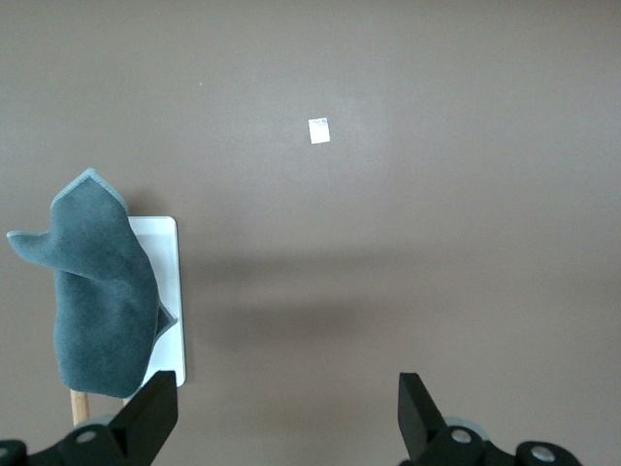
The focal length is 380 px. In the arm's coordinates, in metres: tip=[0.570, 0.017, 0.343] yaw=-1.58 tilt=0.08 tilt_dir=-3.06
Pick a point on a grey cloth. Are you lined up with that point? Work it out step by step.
Grey cloth: at (113, 317)
Going straight down, the gripper lands at: (304, 241)
Gap right in the picture ≈ -0.185 m
Gap up in the picture ≈ -0.046 m
Picture right, in the arm's axes = (cos(yaw), sin(yaw)) = (cos(-1.58), sin(-1.58)) = (-0.009, -1.000)
Picture up, in the arm's axes = (-sin(yaw), cos(yaw)) = (1.000, -0.009)
Move = gap right × picture right + gap up × picture up = -0.185 × (-0.009, -1.000) + (-0.046) × (1.000, -0.009) = (-0.044, 0.185) m
Goal = tip + move = (0.570, 0.017) + (-0.044, 0.185) = (0.526, 0.202) m
Length of the move = √((-0.044)² + 0.185²) = 0.190 m
Lined up (within 0.02 m)? 0.190 ≥ 0.02, so no
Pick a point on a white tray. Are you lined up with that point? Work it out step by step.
White tray: at (156, 232)
Going straight down, the gripper lands at: (304, 241)
Gap right in the picture ≈ -0.195 m
Gap up in the picture ≈ 0.016 m
Picture right, in the arm's axes = (cos(yaw), sin(yaw)) = (cos(-1.58), sin(-1.58)) = (-0.009, -1.000)
Picture up, in the arm's axes = (-sin(yaw), cos(yaw)) = (1.000, -0.009)
Move = gap right × picture right + gap up × picture up = -0.195 × (-0.009, -1.000) + 0.016 × (1.000, -0.009) = (0.018, 0.195) m
Goal = tip + move = (0.570, 0.017) + (0.018, 0.195) = (0.588, 0.212) m
Length of the move = √(0.018² + 0.195²) = 0.196 m
Lined up (within 0.02 m)? 0.196 ≥ 0.02, so no
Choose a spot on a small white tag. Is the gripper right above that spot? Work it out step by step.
Small white tag: at (317, 126)
Going straight down, the gripper lands at: (304, 241)
Gap right in the picture ≈ 0.022 m
Gap up in the picture ≈ 0.149 m
Picture right, in the arm's axes = (cos(yaw), sin(yaw)) = (cos(-1.58), sin(-1.58)) = (-0.009, -1.000)
Picture up, in the arm's axes = (-sin(yaw), cos(yaw)) = (1.000, -0.009)
Move = gap right × picture right + gap up × picture up = 0.022 × (-0.009, -1.000) + 0.149 × (1.000, -0.009) = (0.149, -0.023) m
Goal = tip + move = (0.570, 0.017) + (0.149, -0.023) = (0.719, -0.006) m
Length of the move = √(0.149² + (-0.023)²) = 0.151 m
Lined up (within 0.02 m)? 0.151 ≥ 0.02, so no
